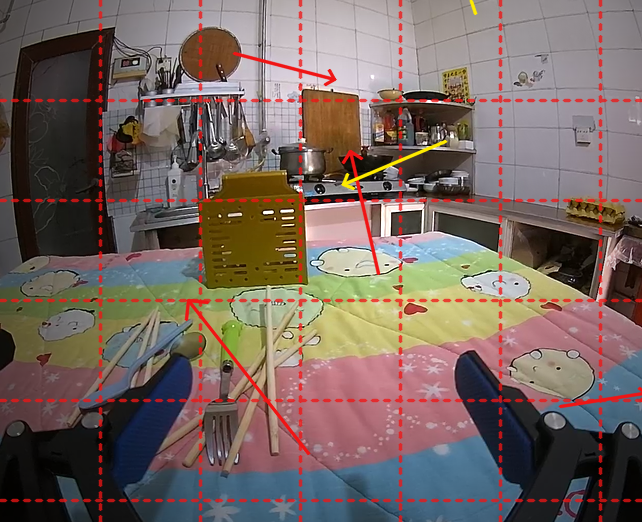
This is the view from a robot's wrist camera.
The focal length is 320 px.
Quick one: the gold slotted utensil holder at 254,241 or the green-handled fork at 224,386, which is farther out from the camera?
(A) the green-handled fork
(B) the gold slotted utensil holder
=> (B)
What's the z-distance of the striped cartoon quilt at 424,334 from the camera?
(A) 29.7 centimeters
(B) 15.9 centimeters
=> (A)
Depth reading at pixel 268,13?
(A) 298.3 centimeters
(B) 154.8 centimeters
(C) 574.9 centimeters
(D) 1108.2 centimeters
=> (B)
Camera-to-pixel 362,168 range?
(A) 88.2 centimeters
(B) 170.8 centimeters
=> (B)
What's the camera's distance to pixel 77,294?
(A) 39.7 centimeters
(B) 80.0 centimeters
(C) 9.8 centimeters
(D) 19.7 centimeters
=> (A)
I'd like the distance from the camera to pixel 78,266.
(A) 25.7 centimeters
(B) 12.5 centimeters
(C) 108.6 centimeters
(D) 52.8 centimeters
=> (D)
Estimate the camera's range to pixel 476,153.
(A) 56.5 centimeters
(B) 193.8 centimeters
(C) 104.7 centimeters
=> (B)
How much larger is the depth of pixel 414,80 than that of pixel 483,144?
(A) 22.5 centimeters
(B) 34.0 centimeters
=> (B)
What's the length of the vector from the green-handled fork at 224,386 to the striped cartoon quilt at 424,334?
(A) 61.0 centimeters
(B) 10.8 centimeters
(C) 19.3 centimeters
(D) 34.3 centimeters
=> (C)
